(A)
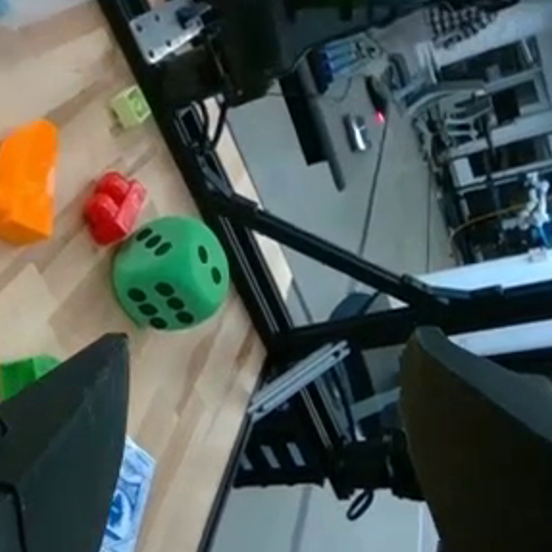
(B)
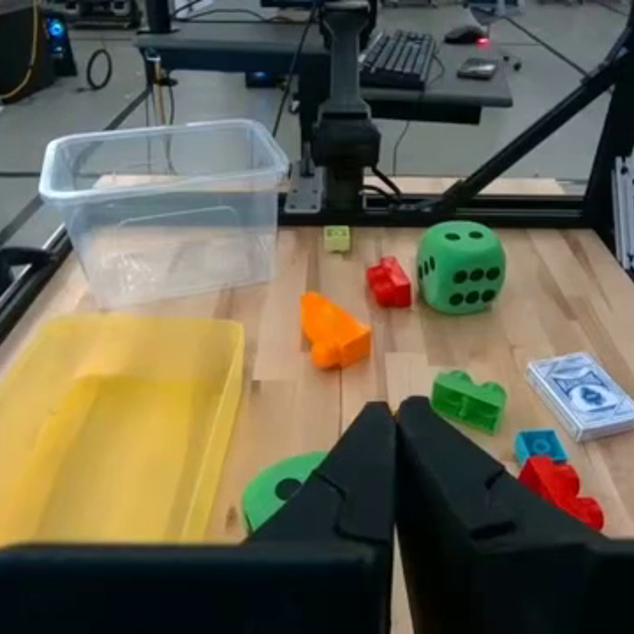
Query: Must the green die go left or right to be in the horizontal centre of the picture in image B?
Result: left
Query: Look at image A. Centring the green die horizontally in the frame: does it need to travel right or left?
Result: right
